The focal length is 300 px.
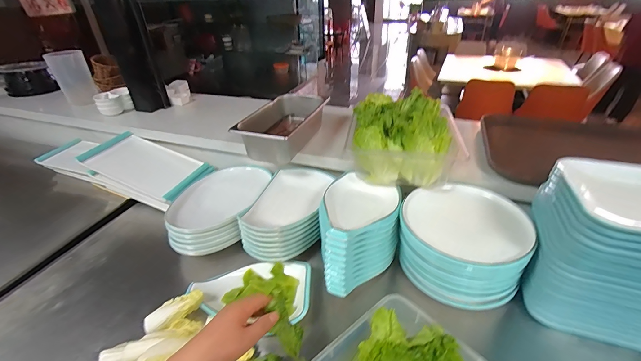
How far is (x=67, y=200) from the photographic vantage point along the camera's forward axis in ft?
3.704

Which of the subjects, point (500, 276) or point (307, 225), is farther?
point (307, 225)

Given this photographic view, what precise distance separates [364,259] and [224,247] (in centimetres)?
36.0

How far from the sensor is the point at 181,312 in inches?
24.30

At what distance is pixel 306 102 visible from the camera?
1.063 meters

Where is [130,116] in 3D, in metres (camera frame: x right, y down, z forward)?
(-0.777, -0.262, 1.239)

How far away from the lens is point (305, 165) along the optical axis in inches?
35.18

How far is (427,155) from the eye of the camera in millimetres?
712

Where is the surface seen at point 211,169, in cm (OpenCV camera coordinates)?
(-38.2, -3.7, 105.6)

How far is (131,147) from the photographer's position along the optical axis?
1.034 meters

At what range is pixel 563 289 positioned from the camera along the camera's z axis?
0.552 m

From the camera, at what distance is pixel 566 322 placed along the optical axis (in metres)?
0.579

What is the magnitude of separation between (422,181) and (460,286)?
0.790ft

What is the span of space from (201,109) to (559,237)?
130.8 cm

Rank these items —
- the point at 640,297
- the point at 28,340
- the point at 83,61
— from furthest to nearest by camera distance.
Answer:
the point at 83,61 > the point at 28,340 > the point at 640,297

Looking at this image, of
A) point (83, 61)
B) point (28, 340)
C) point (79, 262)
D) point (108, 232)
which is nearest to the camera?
point (28, 340)

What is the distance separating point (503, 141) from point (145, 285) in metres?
1.232

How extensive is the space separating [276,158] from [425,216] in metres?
0.415

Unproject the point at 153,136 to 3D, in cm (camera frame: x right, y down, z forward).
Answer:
(-58.1, -15.3, 105.7)

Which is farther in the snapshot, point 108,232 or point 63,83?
point 63,83

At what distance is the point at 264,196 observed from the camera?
2.683 feet

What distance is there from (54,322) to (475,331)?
2.995 feet
